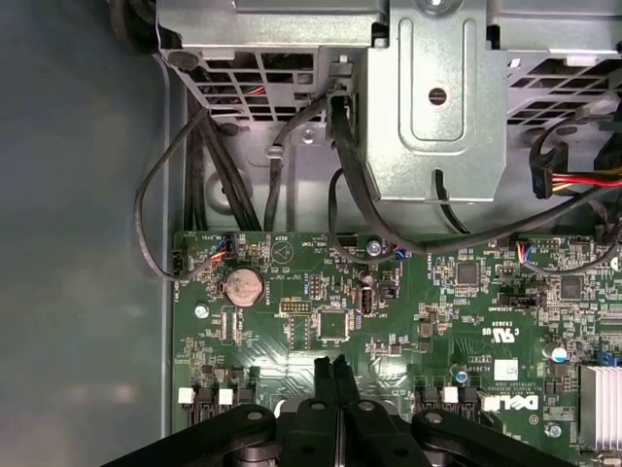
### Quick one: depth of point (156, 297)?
195 mm

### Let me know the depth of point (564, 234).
215 mm

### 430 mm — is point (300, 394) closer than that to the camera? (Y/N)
Y

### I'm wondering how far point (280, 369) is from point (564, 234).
176 mm

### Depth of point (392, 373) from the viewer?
211 mm

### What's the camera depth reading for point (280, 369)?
211 mm

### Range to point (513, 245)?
196 mm

